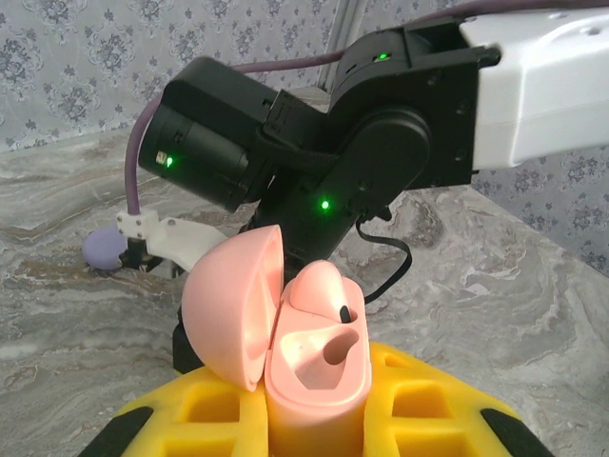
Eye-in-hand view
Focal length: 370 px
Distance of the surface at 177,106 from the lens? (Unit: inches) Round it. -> 7 in
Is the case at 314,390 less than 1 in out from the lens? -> nope
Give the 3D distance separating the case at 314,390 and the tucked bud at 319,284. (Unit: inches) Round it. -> 1 in
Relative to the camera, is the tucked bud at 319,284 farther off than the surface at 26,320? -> nope
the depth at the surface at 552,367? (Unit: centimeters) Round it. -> 43 cm
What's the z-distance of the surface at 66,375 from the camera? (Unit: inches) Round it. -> 12 in
